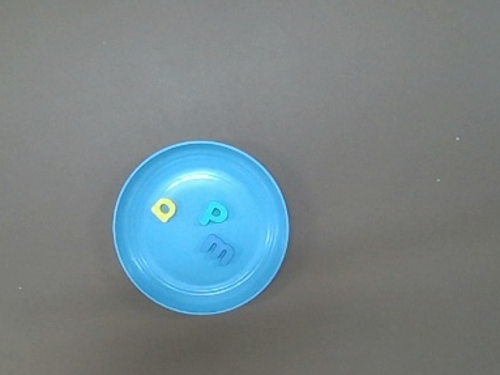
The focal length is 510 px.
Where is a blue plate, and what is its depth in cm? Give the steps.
Location: (201, 228)
Edges: (112, 228), (287, 228)
Size in pixels = 287 − 112 = 175 px
Actual size ≈ 19.7 cm
Depth = focal length × actual size ÷ size in pixels = 510 × 19.7 ÷ 175 = 57.4 cm
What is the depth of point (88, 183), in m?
0.591
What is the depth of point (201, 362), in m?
0.614
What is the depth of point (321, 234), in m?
0.591
